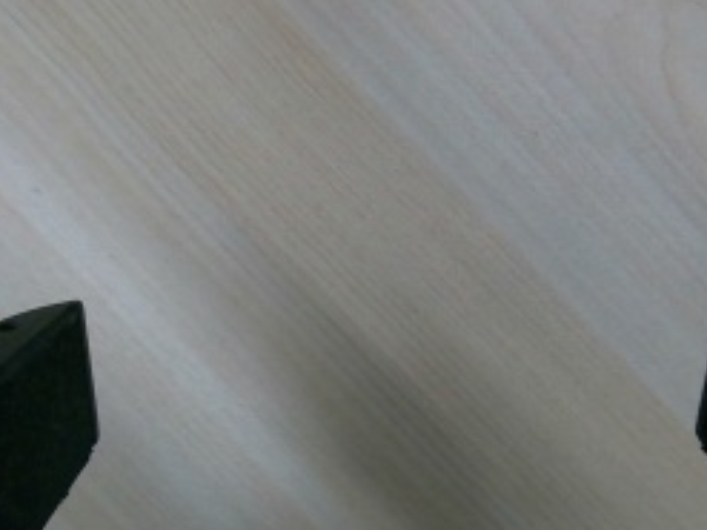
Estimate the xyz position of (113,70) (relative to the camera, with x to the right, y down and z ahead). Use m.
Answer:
(-0.060, -0.048, 0.154)

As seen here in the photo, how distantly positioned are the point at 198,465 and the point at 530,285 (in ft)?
0.305

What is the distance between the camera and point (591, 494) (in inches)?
5.98

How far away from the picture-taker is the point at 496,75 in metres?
0.155

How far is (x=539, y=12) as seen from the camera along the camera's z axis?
0.510ft

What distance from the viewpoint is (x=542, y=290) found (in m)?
0.153

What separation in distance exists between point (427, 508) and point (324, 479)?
1.04 inches

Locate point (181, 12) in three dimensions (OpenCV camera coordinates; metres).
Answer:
(-0.043, -0.062, 0.155)

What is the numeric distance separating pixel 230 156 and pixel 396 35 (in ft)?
0.166

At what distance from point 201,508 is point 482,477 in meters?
0.070

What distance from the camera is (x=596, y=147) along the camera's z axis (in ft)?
0.507

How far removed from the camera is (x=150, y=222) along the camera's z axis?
15.4cm

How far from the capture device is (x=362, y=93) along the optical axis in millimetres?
155

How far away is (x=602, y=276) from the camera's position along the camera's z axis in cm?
15.3

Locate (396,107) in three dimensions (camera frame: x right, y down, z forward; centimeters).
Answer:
(1.1, -3.9, 15.5)

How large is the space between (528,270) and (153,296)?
0.093 meters

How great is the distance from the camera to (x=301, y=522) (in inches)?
5.96

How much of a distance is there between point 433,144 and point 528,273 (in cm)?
3.9
